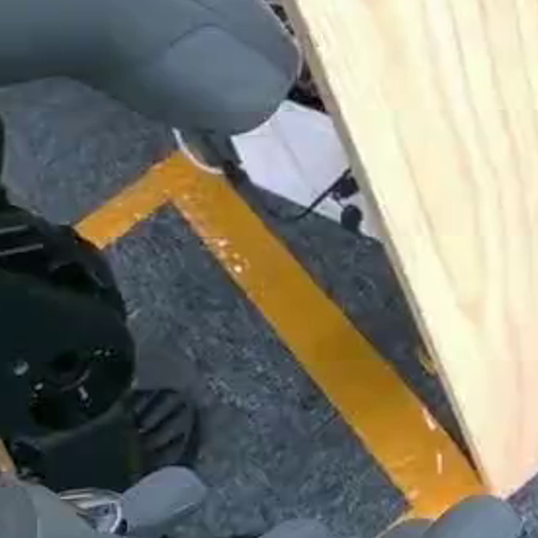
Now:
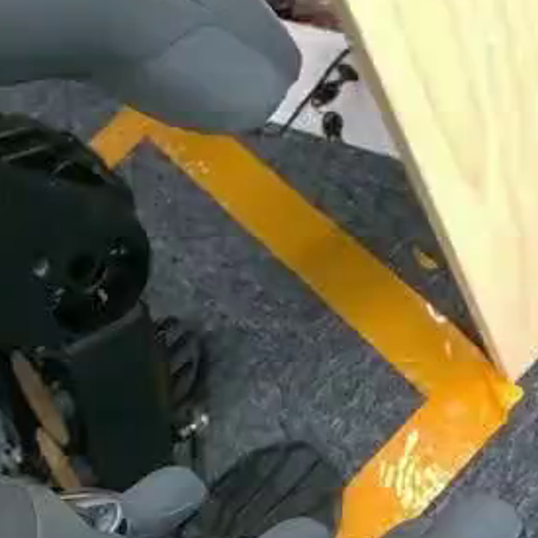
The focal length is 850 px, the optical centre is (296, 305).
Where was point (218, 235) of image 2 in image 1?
[226, 309]
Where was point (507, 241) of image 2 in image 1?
[504, 370]
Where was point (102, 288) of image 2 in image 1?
[83, 386]
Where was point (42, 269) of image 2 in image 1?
[21, 368]
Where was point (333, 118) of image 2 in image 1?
[352, 211]
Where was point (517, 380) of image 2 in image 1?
[504, 500]
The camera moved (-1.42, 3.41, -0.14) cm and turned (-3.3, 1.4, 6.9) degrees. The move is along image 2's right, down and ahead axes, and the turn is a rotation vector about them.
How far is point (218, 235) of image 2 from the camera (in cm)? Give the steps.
Same point in image 1: (226, 309)
Lens distortion: small
Without the rotation = (226, 309) rotated by (3.3, -1.4, -6.9) degrees = (203, 270)
Shift in y = 270 - 235 = 35 px
Pixels from centre = 270 - 305 = -35 px
Depth = (focal length × move down - pixels from centre × move ahead) / shift = (850 × 3.41 - (-35) × (-0.14)) / 35 = (2898.5 - 4.9) / 35 = 2893.6 / 35 = 82.7 cm
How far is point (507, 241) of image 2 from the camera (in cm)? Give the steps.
Same point in image 1: (504, 370)
Lens distortion: small
Without the rotation = (504, 370) rotated by (3.3, -1.4, -6.9) degrees = (485, 297)
Shift in y = 297 - 241 = 56 px
Pixels from centre = 297 - 305 = -8 px
Depth = (focal length × move down - pixels from centre × move ahead) / shift = (850 × 3.41 - (-8) × (-0.14)) / 56 = (2898.5 - 1.12) / 56 = 2897.38 / 56 = 51.7 cm
